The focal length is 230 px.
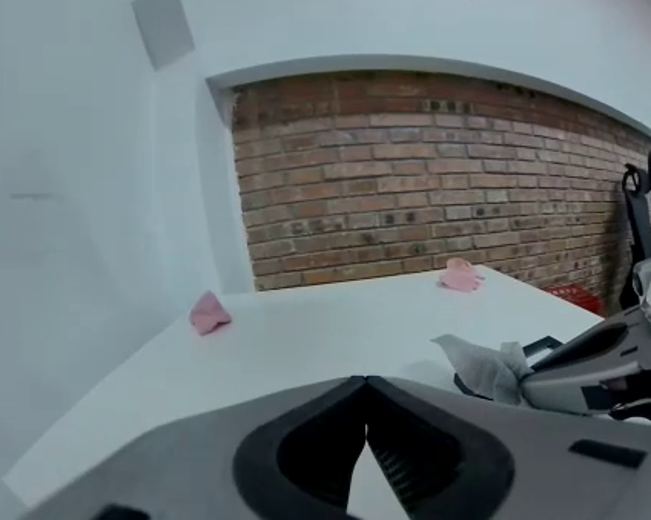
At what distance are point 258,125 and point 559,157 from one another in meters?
1.29

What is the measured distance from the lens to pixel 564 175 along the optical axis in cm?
69.5

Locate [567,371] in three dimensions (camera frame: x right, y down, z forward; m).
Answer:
(0.162, 0.078, 0.096)

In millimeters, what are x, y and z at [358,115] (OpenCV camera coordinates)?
(101, -502, 724)

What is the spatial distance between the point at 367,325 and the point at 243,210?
630mm

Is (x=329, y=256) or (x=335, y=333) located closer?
(x=335, y=333)

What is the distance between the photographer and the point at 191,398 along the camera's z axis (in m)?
0.24

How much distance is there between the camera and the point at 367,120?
0.72 metres

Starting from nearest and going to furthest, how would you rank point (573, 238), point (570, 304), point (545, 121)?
1. point (570, 304)
2. point (545, 121)
3. point (573, 238)

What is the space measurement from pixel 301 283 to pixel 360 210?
330 millimetres

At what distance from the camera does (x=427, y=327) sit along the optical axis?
0.32 m

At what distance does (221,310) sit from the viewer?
48.2cm

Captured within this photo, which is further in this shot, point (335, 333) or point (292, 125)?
point (292, 125)

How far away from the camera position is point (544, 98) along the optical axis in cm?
63.6

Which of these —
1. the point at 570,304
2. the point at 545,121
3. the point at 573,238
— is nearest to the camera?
the point at 570,304

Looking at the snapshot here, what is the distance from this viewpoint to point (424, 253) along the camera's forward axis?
0.80 m

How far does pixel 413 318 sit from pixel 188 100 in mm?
788

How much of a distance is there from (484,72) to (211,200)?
101.0cm

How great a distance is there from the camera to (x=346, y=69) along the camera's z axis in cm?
64.5

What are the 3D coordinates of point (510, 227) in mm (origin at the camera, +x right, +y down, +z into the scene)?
(749, -139, 760)

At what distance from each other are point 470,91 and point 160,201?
1.12 meters

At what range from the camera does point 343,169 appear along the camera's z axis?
29.95 inches

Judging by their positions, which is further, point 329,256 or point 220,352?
point 329,256
